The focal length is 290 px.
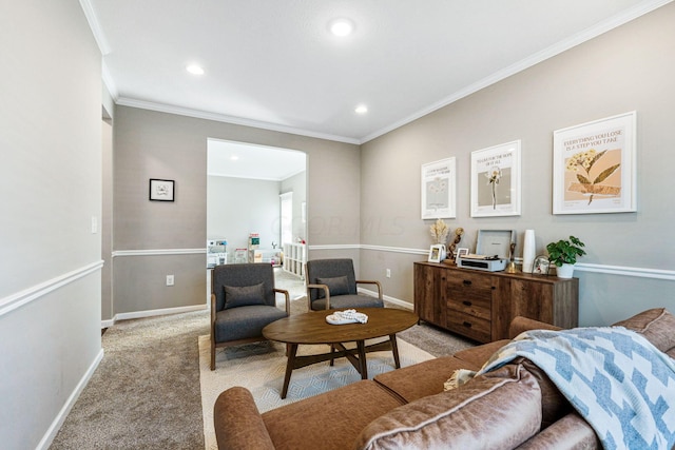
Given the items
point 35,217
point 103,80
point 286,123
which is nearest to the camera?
point 35,217

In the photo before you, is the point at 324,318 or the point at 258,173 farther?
the point at 258,173

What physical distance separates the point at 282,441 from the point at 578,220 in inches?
110

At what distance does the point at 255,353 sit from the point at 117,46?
121 inches

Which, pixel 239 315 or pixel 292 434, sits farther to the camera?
pixel 239 315

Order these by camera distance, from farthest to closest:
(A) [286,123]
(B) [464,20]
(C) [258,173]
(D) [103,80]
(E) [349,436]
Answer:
(C) [258,173], (A) [286,123], (D) [103,80], (B) [464,20], (E) [349,436]

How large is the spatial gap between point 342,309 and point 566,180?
91.0 inches

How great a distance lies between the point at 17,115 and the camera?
133cm

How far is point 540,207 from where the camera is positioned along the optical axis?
2.75 m

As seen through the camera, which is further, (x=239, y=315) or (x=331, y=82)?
(x=331, y=82)

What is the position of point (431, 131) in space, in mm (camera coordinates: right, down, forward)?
(1260, -1253, 3916)

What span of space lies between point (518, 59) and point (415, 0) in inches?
54.7

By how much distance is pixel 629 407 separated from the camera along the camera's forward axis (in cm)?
81

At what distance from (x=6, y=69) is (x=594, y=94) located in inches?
146

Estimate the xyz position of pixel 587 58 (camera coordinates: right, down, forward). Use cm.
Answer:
(207, -138, 242)

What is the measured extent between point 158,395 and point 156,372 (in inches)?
15.4

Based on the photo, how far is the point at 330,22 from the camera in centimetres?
230

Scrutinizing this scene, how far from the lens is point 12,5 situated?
4.25ft

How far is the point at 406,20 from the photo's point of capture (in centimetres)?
228

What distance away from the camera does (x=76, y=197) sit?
6.64ft

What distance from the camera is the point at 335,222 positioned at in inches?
203

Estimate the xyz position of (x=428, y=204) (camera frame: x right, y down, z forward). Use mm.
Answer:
(1229, -270, 3953)

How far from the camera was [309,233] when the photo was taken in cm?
491
